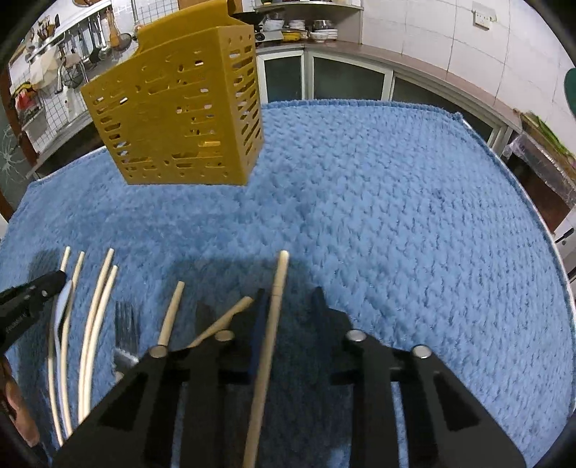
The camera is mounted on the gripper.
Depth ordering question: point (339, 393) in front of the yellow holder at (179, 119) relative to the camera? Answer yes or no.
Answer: Yes.
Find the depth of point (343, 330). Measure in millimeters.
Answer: Approximately 81 millimeters.
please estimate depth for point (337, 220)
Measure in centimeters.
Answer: Approximately 15.8 centimeters.
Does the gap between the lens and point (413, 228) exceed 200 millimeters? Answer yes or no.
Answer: No.
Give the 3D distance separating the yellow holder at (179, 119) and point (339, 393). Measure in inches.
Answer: Approximately 8.1 inches.
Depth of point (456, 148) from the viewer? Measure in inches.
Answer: Approximately 8.9 inches.
